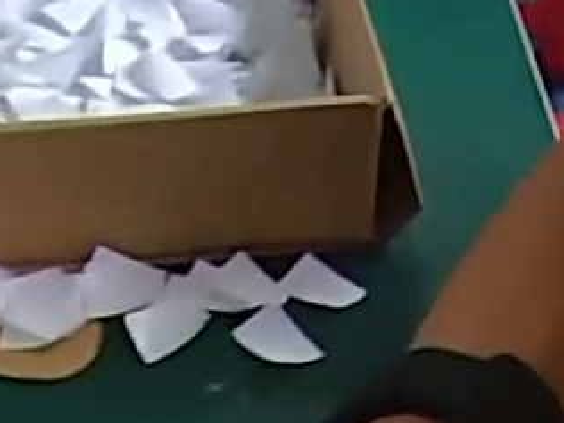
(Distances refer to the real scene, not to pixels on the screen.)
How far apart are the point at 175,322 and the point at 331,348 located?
0.059 metres

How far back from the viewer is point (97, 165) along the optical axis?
426 mm

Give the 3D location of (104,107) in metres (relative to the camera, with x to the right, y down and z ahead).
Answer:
(-0.073, -0.042, 0.472)

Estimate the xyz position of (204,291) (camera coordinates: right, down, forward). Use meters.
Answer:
(-0.030, 0.031, 0.445)

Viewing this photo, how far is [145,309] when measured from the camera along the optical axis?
432 millimetres

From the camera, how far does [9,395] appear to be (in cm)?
41.4

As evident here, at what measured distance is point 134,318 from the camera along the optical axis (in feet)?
1.412

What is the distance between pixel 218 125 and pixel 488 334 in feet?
0.433

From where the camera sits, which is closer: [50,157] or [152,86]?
[50,157]

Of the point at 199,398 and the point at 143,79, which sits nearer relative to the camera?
the point at 199,398

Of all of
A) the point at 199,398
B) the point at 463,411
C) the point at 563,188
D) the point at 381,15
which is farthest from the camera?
the point at 381,15

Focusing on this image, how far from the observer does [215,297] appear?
1.453ft

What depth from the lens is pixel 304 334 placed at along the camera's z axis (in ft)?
1.421

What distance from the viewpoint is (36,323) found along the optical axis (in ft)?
1.403

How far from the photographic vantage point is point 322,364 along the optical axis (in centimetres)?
42.3

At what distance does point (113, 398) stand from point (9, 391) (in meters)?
0.037

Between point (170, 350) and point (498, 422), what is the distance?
0.503 feet

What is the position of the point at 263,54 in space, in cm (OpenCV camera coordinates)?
(-0.9, -7.5, 54.4)

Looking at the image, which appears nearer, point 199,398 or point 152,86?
point 199,398

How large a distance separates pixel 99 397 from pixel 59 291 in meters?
0.047

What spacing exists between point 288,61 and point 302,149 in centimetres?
10.9

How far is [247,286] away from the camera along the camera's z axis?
0.445m

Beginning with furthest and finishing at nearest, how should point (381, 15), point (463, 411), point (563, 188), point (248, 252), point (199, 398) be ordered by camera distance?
point (381, 15) > point (248, 252) > point (199, 398) > point (563, 188) > point (463, 411)
